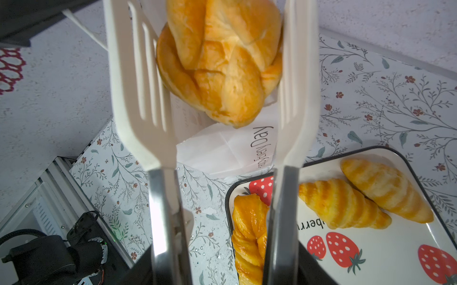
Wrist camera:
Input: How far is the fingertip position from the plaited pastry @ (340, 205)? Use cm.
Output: 26.3
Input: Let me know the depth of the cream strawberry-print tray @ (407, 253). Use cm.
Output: 27.0
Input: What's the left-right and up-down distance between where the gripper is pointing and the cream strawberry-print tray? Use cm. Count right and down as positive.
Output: [30.7, 19.7]
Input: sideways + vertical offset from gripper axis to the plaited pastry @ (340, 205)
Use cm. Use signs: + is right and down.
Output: [19.2, 12.6]
